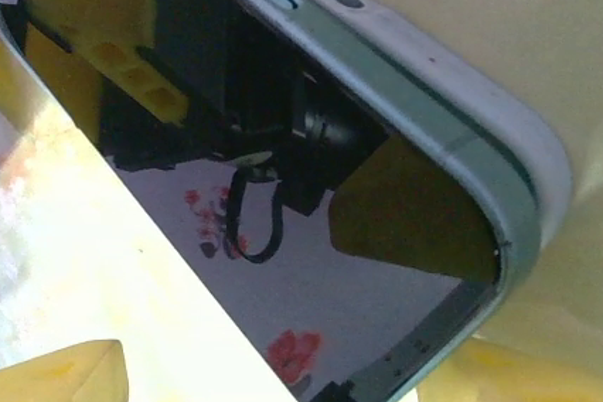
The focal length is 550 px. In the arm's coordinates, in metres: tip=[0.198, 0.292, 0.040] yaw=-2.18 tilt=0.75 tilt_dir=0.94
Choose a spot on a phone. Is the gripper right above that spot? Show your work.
Phone: at (358, 215)
Going straight down, the gripper lands at: (365, 284)
Error right in the picture ≈ 0.009 m
Error up in the picture ≈ 0.028 m
Picture right, in the arm's axes = (cos(yaw), sin(yaw)) = (cos(-2.18), sin(-2.18)) = (-0.572, -0.820)
Picture up, in the arm's axes = (-sin(yaw), cos(yaw)) = (0.820, -0.572)
Move = error right × picture right + error up × picture up = 0.009 × (-0.572, -0.820) + 0.028 × (0.820, -0.572) = (0.018, -0.023) m
New position = tip + move = (0.198, 0.292) + (0.018, -0.023) = (0.216, 0.269) m
Distance to move = √(0.018² + (-0.023)²) = 0.029 m
Lined up (within 0.02 m)? 0.029 ≥ 0.02, so no
